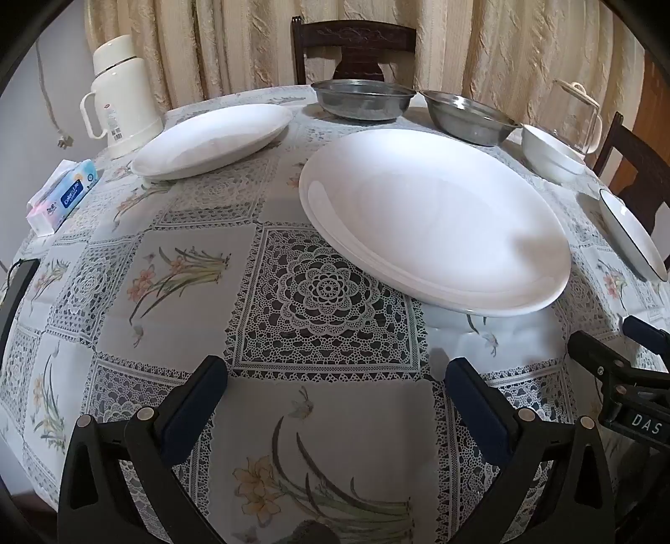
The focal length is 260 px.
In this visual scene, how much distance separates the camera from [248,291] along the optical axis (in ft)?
0.456

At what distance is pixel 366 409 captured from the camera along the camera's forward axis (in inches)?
4.04

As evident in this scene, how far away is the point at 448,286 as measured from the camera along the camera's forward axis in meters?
0.141

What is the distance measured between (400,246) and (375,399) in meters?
0.096

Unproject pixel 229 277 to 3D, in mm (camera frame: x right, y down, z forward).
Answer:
(-63, -4, 144)

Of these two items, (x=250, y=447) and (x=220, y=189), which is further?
(x=220, y=189)

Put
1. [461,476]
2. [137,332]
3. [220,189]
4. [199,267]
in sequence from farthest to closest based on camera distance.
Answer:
[220,189] → [199,267] → [137,332] → [461,476]

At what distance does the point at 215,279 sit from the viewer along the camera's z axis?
0.143 metres

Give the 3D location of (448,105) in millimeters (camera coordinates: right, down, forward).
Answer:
(145, -229, 250)

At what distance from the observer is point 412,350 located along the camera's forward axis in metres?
0.119

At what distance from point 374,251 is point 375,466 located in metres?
0.118

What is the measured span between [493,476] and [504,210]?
0.202 m

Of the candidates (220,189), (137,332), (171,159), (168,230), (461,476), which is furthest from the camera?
(171,159)

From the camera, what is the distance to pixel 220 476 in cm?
8.0

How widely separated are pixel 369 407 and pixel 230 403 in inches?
2.47

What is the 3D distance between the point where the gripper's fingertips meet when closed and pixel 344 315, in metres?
0.019

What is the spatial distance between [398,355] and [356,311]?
31mm

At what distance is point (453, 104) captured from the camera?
314 mm

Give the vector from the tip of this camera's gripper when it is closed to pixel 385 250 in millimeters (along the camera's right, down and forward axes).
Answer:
(31, -55, 26)

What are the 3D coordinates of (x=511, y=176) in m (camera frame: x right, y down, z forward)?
(0.164, -0.101, 0.185)

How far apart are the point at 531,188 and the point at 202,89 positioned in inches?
35.95

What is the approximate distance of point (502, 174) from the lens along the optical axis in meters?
0.191

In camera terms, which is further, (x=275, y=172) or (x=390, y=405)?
(x=275, y=172)

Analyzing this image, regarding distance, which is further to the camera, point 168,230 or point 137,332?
point 168,230

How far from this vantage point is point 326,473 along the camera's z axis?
0.086 m

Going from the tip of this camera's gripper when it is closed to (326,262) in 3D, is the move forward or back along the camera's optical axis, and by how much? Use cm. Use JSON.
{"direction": "forward", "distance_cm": 2.1}

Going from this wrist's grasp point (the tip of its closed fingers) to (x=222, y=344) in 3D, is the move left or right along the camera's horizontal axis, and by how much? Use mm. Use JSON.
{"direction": "left", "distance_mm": 57}
